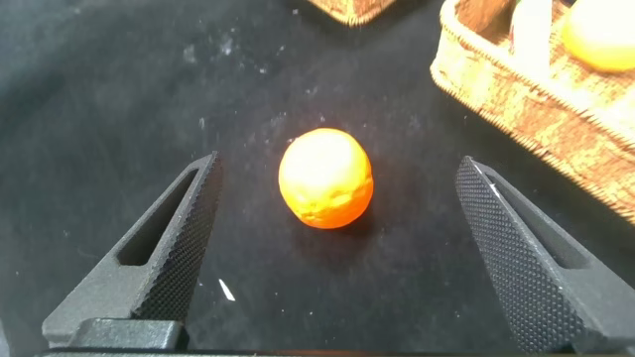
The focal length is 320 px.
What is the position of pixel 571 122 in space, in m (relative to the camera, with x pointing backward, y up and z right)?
(-0.212, 0.039, 0.171)

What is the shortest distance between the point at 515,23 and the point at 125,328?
0.35 meters

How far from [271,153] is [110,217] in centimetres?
17.7

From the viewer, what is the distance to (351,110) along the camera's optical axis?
0.31 m

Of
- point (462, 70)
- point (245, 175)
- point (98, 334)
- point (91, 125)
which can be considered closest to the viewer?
point (98, 334)

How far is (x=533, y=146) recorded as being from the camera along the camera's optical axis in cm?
25.6

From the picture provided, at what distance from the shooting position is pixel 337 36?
0.35 m

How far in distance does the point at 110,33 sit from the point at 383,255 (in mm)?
469

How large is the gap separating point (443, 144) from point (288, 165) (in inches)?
5.49

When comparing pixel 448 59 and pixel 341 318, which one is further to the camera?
pixel 448 59

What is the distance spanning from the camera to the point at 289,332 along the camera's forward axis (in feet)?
0.81

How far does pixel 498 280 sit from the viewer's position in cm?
9.7

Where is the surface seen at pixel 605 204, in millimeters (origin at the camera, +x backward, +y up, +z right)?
(-233, -17, 212)

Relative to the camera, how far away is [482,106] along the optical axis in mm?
274

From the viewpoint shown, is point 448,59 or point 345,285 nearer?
point 345,285

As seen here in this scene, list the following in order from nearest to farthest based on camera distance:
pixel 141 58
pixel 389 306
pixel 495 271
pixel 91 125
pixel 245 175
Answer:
pixel 495 271, pixel 389 306, pixel 245 175, pixel 91 125, pixel 141 58

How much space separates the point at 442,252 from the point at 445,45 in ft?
0.56

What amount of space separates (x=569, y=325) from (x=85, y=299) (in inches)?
4.20

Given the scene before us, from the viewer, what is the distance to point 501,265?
0.10 meters

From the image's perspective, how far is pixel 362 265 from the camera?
25.4cm

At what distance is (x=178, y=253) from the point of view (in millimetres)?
88

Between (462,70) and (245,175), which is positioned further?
(245,175)

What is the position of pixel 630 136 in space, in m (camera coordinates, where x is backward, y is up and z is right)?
(-0.189, 0.027, 0.187)
